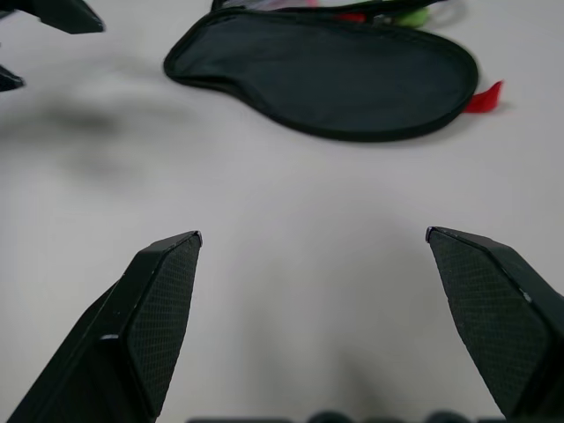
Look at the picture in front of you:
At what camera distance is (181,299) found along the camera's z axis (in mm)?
85

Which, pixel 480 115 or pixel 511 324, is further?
pixel 480 115

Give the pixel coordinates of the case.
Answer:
[326, 71]

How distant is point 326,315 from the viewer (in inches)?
6.35

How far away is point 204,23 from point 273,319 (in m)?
0.345

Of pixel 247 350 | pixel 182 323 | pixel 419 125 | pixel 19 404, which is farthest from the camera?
pixel 419 125

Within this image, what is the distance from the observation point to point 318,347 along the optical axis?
0.154m

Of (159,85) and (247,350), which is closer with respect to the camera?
(247,350)

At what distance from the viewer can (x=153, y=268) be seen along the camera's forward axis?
0.235ft

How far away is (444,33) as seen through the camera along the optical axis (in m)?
0.346

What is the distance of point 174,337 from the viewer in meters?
0.078

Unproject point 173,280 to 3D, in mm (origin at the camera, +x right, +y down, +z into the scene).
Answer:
(-24, 16, 79)

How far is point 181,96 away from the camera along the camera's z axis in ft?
1.019

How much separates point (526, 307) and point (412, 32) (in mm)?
326

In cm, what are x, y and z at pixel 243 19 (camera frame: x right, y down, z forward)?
(-3.7, -20.7, 37.4)

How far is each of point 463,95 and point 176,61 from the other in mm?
258

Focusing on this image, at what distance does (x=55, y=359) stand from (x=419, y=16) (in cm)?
41.6

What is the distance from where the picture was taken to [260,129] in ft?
0.872
